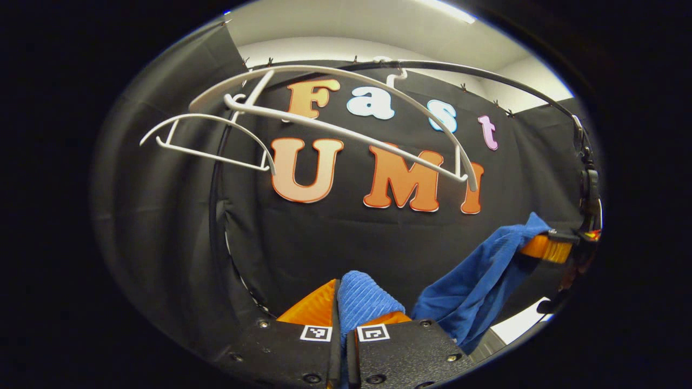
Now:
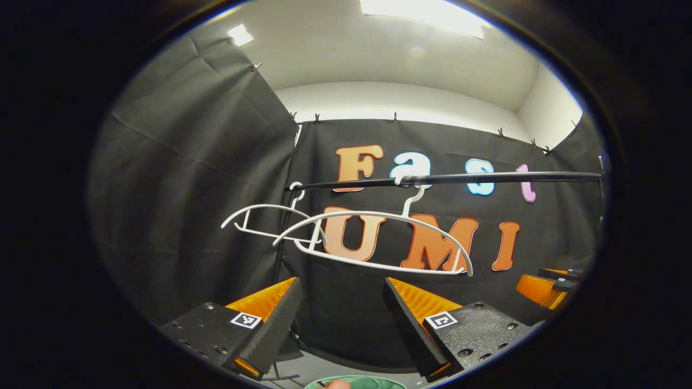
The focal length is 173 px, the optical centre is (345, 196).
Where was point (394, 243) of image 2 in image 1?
[354, 175]
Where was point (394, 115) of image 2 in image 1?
[355, 58]
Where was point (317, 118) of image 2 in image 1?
[270, 61]
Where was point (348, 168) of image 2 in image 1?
[300, 100]
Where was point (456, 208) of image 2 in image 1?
[418, 139]
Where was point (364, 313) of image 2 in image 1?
[329, 264]
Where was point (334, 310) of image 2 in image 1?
[296, 265]
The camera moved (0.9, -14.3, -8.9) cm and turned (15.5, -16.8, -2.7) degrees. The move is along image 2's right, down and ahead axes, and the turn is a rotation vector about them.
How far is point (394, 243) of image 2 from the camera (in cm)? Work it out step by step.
Same point in image 1: (354, 175)
Lens distortion: too large to triangulate
Depth by eye ≈ 75.8 cm
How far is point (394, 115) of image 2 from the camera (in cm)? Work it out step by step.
Same point in image 1: (355, 58)
Lens distortion: too large to triangulate
Depth by eye ≈ 96.6 cm
